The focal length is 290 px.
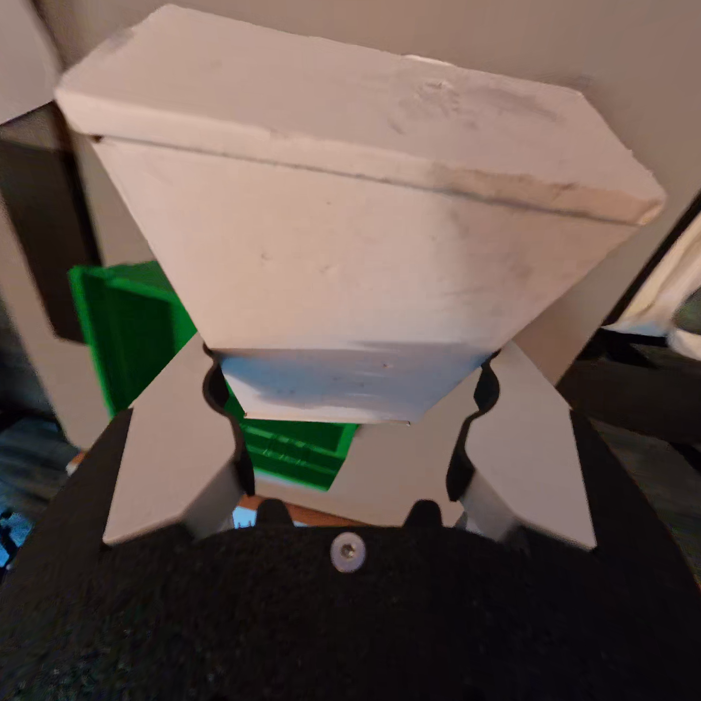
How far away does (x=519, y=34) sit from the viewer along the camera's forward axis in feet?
0.712

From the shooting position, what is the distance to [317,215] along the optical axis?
0.199ft

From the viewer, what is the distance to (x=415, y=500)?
515 millimetres

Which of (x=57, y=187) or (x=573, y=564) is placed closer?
(x=573, y=564)

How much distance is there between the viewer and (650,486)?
1356 millimetres

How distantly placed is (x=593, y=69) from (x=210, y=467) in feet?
1.160

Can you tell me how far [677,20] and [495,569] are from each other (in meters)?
0.364

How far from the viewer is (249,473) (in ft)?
0.250

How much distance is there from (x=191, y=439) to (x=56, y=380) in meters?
0.623

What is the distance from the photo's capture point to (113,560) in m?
0.052

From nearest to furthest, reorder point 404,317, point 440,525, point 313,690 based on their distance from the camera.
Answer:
point 313,690, point 440,525, point 404,317

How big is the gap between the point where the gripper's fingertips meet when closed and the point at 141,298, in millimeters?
308

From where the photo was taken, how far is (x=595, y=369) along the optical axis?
1.243ft

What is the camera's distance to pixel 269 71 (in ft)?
0.191

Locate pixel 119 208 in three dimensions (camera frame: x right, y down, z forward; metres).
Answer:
(-0.259, -0.160, 0.330)

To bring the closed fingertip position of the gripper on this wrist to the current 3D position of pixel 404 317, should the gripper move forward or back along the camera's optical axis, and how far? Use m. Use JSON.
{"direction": "back", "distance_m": 0.063}

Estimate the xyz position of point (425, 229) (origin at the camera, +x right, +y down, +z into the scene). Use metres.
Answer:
(0.016, -0.026, 0.063)

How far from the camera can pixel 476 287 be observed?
0.253 ft

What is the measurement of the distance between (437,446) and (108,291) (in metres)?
0.449

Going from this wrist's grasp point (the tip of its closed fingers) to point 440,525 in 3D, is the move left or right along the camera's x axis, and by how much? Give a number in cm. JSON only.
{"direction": "right", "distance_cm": 1.8}

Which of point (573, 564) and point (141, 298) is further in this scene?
point (141, 298)

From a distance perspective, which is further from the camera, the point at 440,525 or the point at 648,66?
the point at 648,66

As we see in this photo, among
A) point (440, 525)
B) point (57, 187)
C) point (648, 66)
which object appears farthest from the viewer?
point (57, 187)

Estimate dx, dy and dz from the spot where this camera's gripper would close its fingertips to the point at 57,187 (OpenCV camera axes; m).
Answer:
(-0.326, -0.168, 0.175)

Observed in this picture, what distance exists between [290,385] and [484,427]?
3.40 inches

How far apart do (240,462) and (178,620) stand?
3.1 centimetres

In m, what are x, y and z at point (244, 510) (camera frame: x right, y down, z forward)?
(-0.203, 0.308, 0.566)
